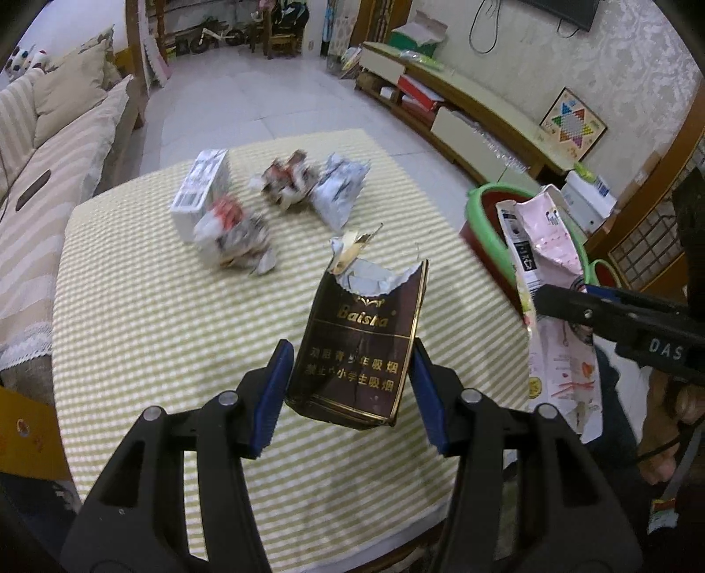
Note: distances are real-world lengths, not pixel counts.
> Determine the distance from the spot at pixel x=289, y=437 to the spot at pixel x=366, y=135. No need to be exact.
46 cm
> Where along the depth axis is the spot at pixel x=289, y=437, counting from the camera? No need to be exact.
18 cm
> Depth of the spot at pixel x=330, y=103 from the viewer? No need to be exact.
148 cm
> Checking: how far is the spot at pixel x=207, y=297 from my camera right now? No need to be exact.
23 cm
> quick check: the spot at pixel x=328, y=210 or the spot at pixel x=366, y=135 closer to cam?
The spot at pixel x=328, y=210
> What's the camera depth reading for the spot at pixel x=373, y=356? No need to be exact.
10 cm
